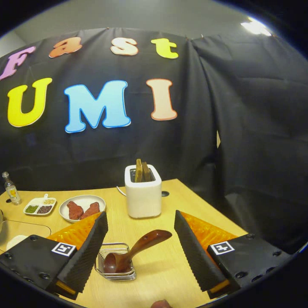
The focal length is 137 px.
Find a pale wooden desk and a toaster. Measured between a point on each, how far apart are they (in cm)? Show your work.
Pale wooden desk: at (207, 205), depth: about 47.6 cm
Toaster: at (143, 196), depth: about 43.5 cm
Difference across the image: about 27.7 cm
Depth difference = 47.6 - 43.5 = 4.1 cm
Total distance = sqrt(difference across the image^2 + depth difference^2) = sqrt(27.7^2 + 4.1^2) = 28.0 cm
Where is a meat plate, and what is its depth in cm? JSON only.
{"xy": [81, 208], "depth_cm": 50.2}
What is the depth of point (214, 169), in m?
0.872
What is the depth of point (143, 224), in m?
0.421
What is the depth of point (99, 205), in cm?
54.3
